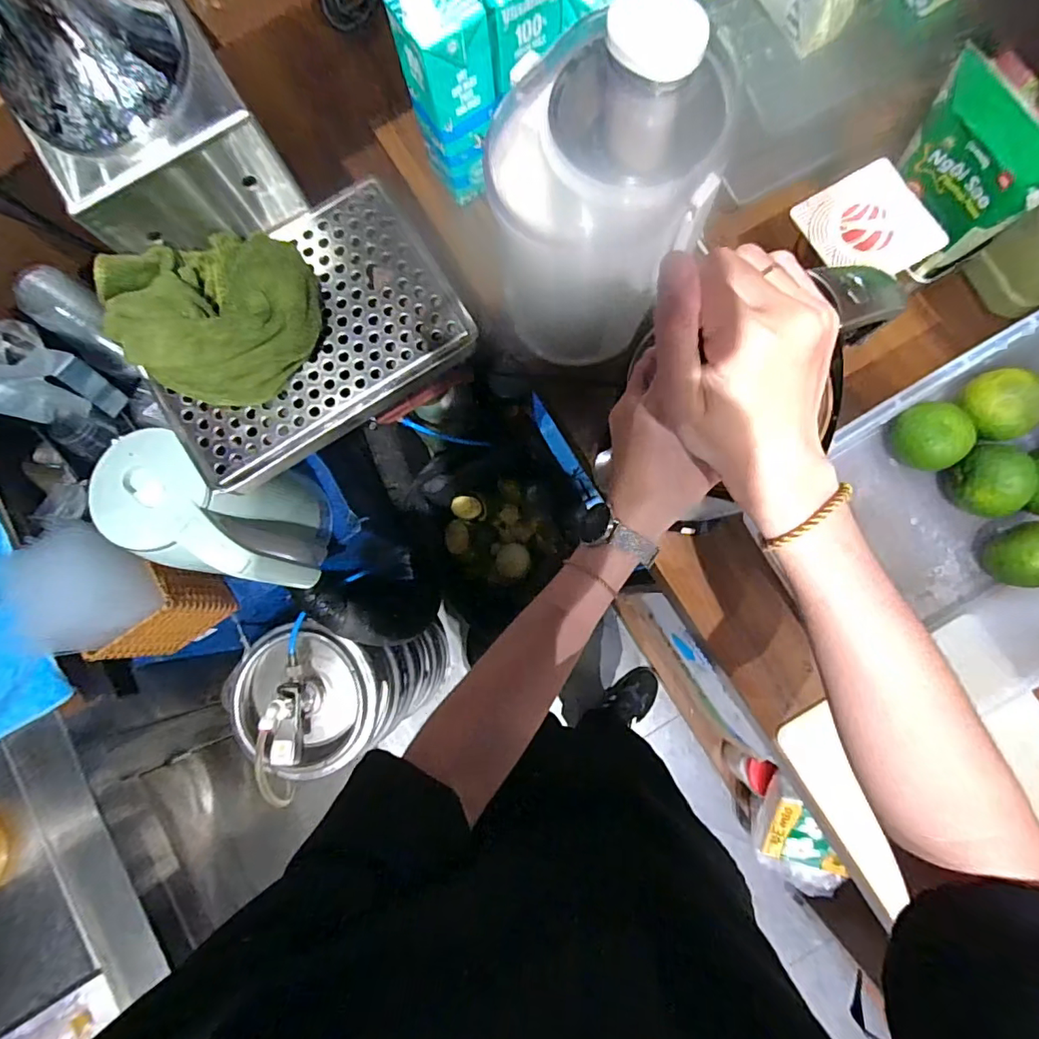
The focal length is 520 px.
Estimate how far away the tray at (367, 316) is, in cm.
40.6
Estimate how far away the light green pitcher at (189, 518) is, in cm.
64.5
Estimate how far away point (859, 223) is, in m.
0.468
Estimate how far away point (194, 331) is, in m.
0.341
